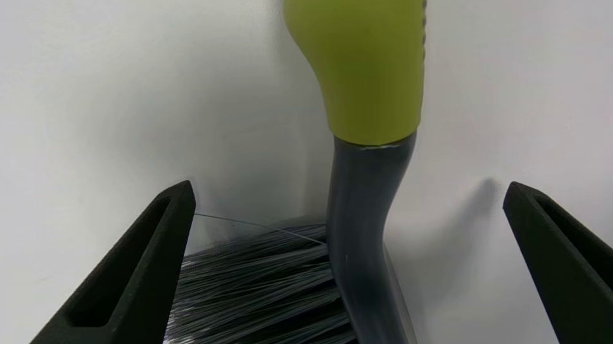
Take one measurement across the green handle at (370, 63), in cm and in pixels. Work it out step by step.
Actual size ≈ 2.3 cm
Endpoints: (310, 63), (423, 63)
Apparent size = 423 - 310 = 113 px
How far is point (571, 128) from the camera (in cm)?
12.0
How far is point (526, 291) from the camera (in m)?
0.17
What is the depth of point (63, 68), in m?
0.11
